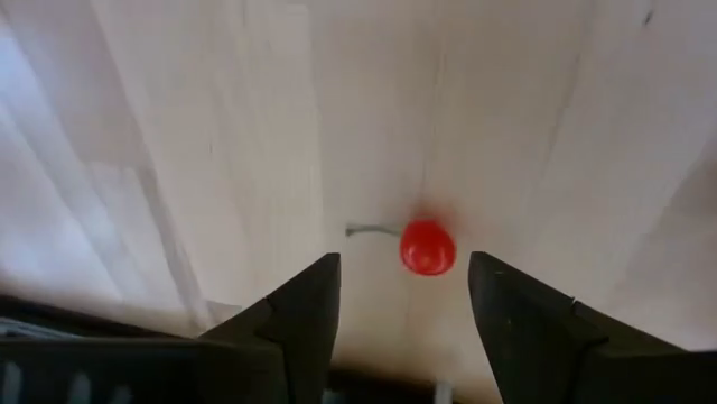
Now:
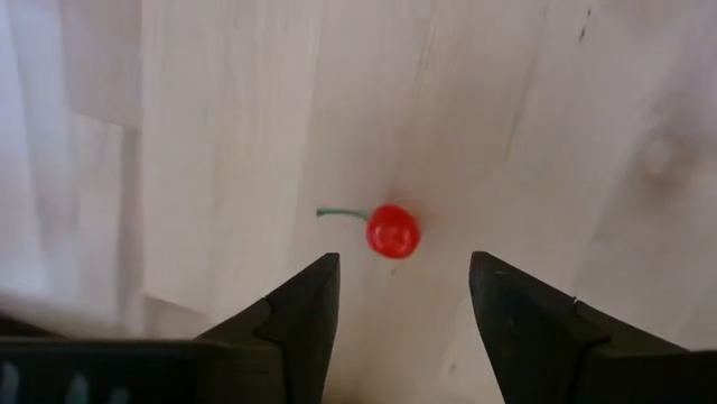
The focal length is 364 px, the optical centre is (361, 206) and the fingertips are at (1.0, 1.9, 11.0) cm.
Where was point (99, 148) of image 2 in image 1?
[121, 189]
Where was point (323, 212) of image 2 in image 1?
[353, 230]
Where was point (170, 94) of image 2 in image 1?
[171, 136]
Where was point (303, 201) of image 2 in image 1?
[329, 219]
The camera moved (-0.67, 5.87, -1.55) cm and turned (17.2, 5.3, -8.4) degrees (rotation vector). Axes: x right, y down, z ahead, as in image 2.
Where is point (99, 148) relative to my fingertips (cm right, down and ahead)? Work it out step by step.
Match in image 1: (121, 189)
Lens distortion: small
With the camera's turn undone = (121, 189) rotated by (-17.2, -5.3, 8.4) degrees = (62, 261)
Shift in y = 261 - 148 = 113 px
Pixels from centre = 261 - 206 = 55 px
Depth = (focal length · move down - pixels from centre · move ahead) / shift = (364 · 5.87 - 55 · (-1.55)) / 113 = (2136.68 - (-85.25)) / 113 = 2221.93 / 113 = 19.7 cm
Right of the camera ≈ -14.4 cm
Down from the camera ≈ -3.2 cm
From the fingertips = (right, down, depth) - fingertips = (-14.4, -3.2, 19.7) - (1.0, 1.9, 11.0) = (-15.4, -5.1, 8.7) cm
Between the fingers? no
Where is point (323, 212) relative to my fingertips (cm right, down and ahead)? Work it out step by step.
Match in image 1: (353, 230)
Lens distortion: small
With the camera's turn undone = (353, 230) rotated by (-17.2, -5.3, 8.4) degrees = (305, 342)
Shift in y = 342 - 212 = 130 px
Pixels from centre = 342 - 206 = 136 px
Depth = (focal length · move down - pixels from centre · move ahead) / shift = (364 · 5.87 - 136 · (-1.55)) / 130 = (2136.68 - (-210.8)) / 130 = 2347.48 / 130 = 18.1 cm
Right of the camera = (x - centre x) · depth / focal length = (323 - 361) · 18.1 / 364 = -1.9 cm
Down from the camera = (y - centre y) · depth / focal length = (212 - 206) · 18.1 / 364 = 0.3 cm
From the fingertips = (right, down, depth) - fingertips = (-1.9, 0.3, 18.1) - (1.0, 1.9, 11.0) = (-2.9, -1.6, 7.1) cm
Between the fingers? no
